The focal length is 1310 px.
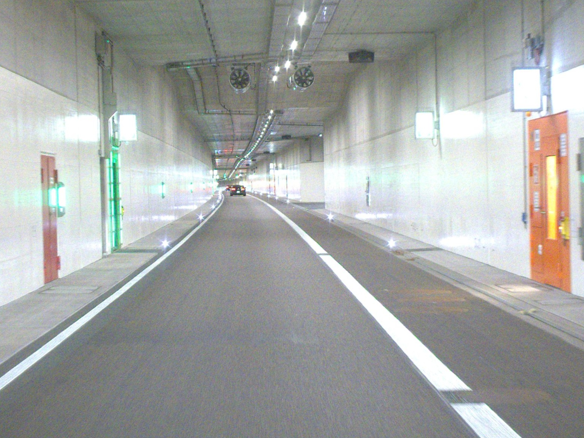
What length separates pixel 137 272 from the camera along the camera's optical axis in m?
22.4

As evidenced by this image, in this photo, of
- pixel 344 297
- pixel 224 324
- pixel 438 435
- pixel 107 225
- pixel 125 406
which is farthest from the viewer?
pixel 107 225

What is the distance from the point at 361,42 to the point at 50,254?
595 inches

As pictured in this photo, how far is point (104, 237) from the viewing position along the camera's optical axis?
83.6 feet

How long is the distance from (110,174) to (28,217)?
10658mm

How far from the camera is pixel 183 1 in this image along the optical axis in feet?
79.3

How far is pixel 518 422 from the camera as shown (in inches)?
337

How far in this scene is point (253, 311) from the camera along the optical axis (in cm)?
1604

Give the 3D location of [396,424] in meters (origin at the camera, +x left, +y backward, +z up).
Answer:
(-0.69, -8.61, -1.34)

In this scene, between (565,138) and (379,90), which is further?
(379,90)

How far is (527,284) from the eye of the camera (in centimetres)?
1955

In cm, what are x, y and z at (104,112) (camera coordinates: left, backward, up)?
(375, -2612, 212)

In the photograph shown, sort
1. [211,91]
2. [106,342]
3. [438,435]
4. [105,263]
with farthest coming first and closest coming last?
[211,91], [105,263], [106,342], [438,435]

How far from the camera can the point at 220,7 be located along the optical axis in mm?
25190

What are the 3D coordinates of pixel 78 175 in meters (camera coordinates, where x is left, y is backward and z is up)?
(3.63, -22.13, 0.73)

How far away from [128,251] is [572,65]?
1342 cm

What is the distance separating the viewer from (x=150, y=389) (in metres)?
9.80

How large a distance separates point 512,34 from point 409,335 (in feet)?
33.7

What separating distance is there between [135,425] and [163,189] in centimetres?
3252

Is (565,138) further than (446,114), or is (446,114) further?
(446,114)

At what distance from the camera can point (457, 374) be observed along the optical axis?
10.7 metres

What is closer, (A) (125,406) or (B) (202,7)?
(A) (125,406)

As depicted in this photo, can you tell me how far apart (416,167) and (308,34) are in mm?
7933
